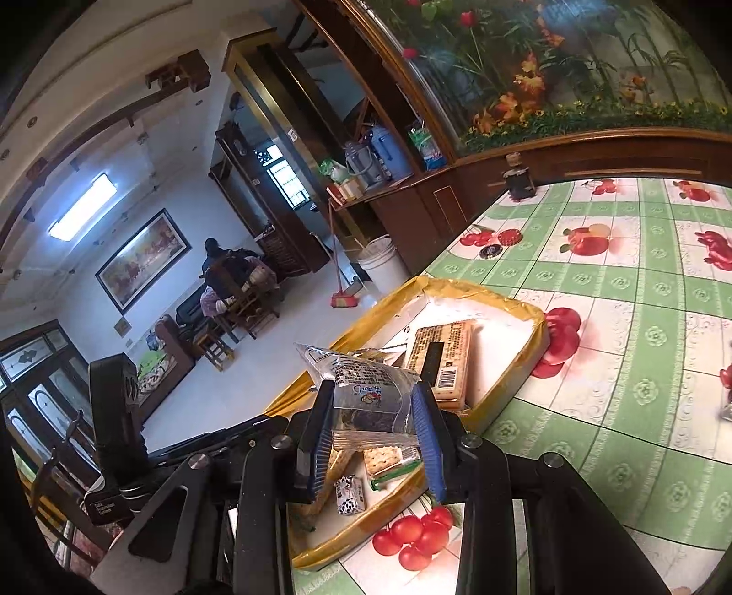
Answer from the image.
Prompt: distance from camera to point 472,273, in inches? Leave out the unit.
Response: 14.9

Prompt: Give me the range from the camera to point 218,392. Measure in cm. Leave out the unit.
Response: 249.7

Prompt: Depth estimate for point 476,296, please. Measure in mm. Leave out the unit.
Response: 284

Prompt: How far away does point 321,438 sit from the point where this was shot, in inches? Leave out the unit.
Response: 3.2

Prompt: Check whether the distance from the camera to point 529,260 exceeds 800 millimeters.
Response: No.

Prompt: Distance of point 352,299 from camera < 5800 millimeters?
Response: Yes.

